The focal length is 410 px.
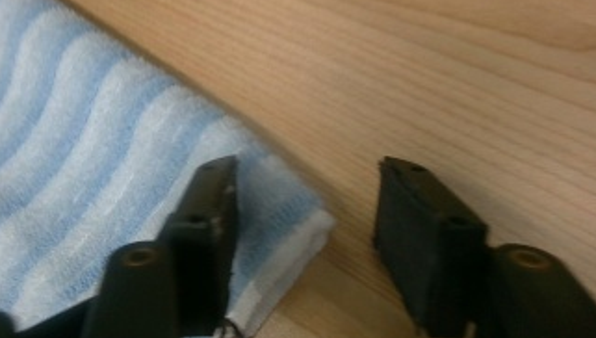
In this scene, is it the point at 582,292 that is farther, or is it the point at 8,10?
the point at 8,10

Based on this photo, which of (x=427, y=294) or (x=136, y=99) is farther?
(x=136, y=99)

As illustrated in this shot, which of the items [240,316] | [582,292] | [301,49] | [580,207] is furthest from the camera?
[301,49]

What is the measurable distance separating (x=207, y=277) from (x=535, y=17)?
12.1 centimetres

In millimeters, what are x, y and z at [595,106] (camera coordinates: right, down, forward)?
(81, -17, 117)

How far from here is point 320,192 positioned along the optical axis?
12.1 cm

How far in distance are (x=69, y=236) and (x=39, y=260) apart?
0.01 m

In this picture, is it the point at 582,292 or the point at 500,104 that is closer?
the point at 582,292

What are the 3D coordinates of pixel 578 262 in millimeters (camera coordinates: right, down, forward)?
(72, 24, 108)

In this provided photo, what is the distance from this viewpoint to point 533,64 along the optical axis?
122mm

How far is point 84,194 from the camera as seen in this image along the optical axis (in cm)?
12.8

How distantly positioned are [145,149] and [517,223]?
0.11m

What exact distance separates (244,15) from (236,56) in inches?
0.62

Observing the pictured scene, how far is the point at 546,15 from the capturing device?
125 millimetres

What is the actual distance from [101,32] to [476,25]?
128mm

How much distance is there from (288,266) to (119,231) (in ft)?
0.16

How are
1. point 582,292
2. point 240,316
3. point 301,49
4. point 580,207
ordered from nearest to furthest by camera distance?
1. point 582,292
2. point 240,316
3. point 580,207
4. point 301,49

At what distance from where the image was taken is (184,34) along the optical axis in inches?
5.58

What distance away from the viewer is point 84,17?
5.92 inches

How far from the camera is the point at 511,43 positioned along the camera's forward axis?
0.12 meters

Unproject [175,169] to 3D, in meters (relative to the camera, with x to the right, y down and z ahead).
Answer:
(-0.033, 0.000, 0.108)

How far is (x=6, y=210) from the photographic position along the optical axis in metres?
0.13

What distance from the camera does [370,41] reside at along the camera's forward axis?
13.1 centimetres
